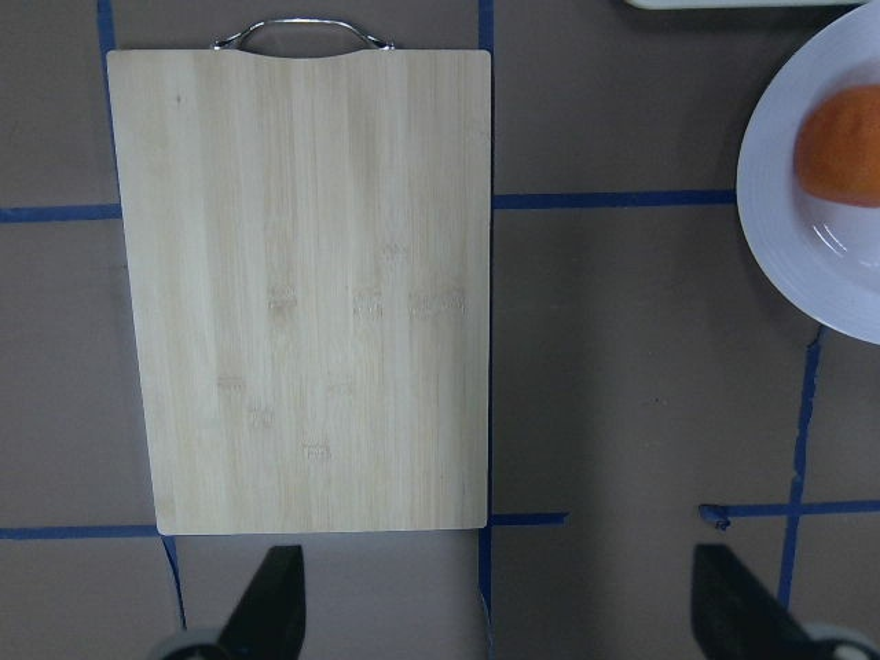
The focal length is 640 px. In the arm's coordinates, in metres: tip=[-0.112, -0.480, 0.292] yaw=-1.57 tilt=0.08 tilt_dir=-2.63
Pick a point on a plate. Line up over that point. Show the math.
Plate: at (814, 246)
Spot straight below the gripper: (449, 341)
Gap right in the picture ≈ 0.255 m
Gap up in the picture ≈ 0.060 m
Picture right, in the arm's axes = (cos(yaw), sin(yaw)) = (cos(-1.57), sin(-1.57)) = (0.001, -1.000)
Picture up, in the arm's axes = (-sin(yaw), cos(yaw)) = (1.000, 0.001)
Move = gap right × picture right + gap up × picture up = 0.255 × (0.001, -1.000) + 0.060 × (1.000, 0.001) = (0.060, -0.255) m
Target = tip + move = (-0.112, -0.480) + (0.060, -0.255) = (-0.052, -0.735) m
Length of the move = √(0.060² + (-0.255)²) = 0.262 m
Lined up before moving (within 0.02 m)? 0.262 ≥ 0.02, so no
